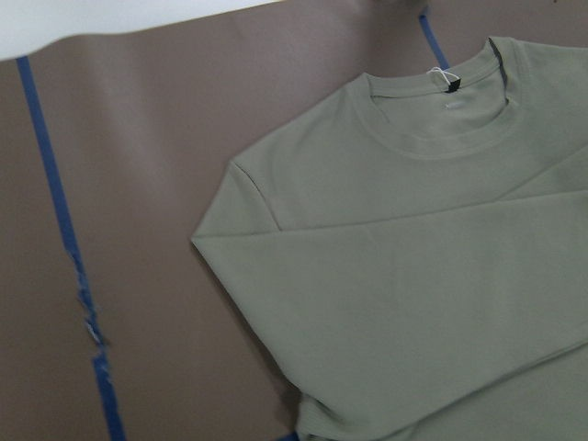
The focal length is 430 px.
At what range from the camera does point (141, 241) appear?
356mm

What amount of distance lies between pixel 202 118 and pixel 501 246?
30.3cm

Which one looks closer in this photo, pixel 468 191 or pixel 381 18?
pixel 468 191

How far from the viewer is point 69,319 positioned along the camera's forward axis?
13.02 inches

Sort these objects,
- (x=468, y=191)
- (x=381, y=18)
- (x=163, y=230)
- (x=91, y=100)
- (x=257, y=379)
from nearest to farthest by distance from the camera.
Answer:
(x=257, y=379) < (x=163, y=230) < (x=91, y=100) < (x=468, y=191) < (x=381, y=18)

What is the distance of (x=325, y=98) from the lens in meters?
0.423

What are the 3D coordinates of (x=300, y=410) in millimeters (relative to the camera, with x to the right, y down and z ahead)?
(5, 144, 328)

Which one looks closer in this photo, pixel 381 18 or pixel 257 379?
pixel 257 379

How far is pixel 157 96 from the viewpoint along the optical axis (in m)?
0.398

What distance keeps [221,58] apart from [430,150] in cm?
22.5

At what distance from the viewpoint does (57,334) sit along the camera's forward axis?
32.6 cm

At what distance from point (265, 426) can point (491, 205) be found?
0.286m

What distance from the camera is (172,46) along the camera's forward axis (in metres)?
0.417

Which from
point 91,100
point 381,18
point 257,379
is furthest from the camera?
point 381,18

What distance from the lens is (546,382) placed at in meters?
0.368

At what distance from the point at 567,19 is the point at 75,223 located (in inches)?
22.94

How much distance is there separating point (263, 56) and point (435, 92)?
0.594 ft

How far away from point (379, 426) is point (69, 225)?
0.298 meters

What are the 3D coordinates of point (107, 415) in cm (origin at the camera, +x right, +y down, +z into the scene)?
(-13.8, 14.2, 31.4)

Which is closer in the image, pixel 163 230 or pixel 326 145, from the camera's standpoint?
pixel 163 230

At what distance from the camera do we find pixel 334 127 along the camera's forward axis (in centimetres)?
41.5

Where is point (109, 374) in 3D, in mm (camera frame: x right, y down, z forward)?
(-140, 115, 323)

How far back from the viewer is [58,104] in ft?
1.251
